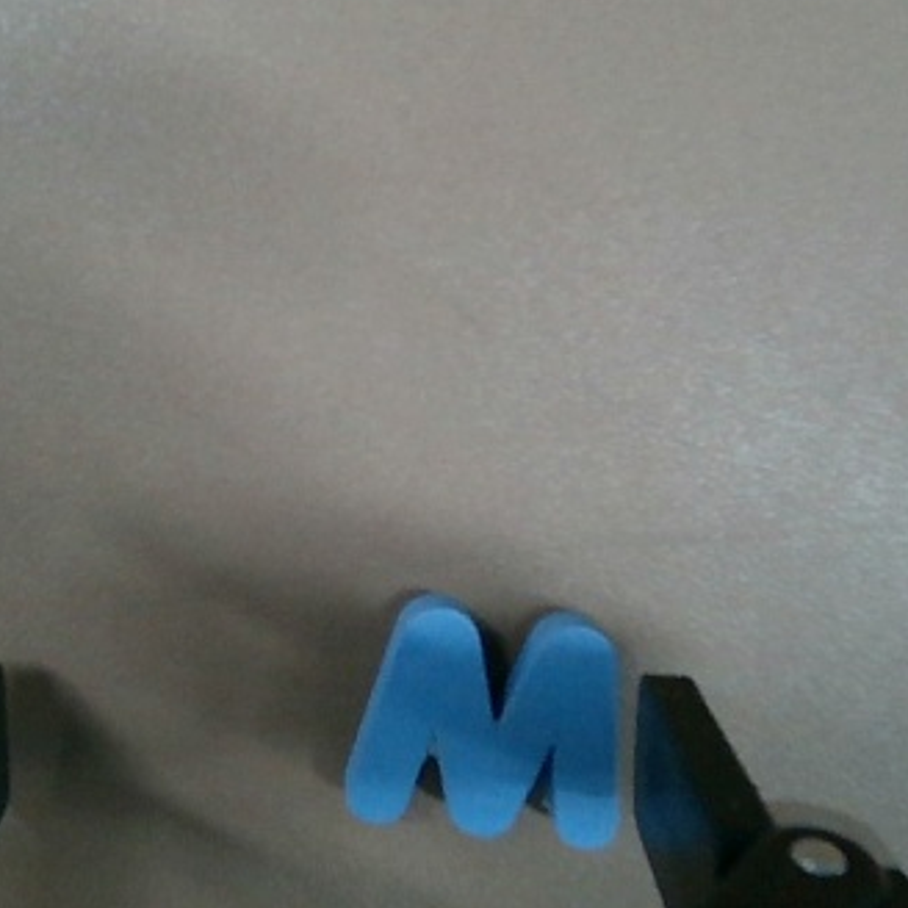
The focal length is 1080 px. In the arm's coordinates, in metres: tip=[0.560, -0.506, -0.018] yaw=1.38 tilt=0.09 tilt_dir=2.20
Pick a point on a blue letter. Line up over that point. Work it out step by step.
Blue letter: pixel (491, 721)
Where the gripper would land: (323, 727)
Offset right in the picture ≈ 0.024 m
Offset up in the picture ≈ 0.007 m
Picture right, in the arm's axes = (cos(yaw), sin(yaw)) = (cos(1.38), sin(1.38)) = (0.190, 0.982)
Picture up, in the arm's axes = (-sin(yaw), cos(yaw)) = (-0.982, 0.190)
Move = offset right * picture right + offset up * picture up = 0.024 * (0.190, 0.982) + 0.007 * (-0.982, 0.190) = (-0.002, 0.025) m
Goal = tip + move = (0.560, -0.506) + (-0.002, 0.025) = (0.558, -0.481) m
Length of the move = sqrt((-0.002)^2 + 0.025^2) = 0.025 m
Lined up before the move (within 0.02 m)? 0.025 >= 0.02, so no
